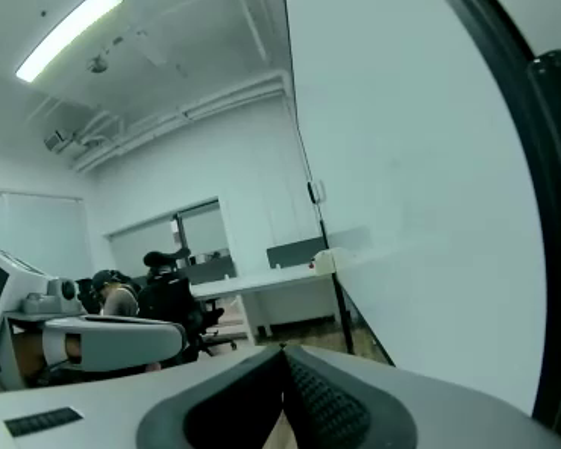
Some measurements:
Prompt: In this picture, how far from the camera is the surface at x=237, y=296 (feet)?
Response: approximately 6.8 ft

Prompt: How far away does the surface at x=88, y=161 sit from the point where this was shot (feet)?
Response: approximately 9.3 ft

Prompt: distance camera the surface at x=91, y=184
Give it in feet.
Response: approximately 10.4 ft

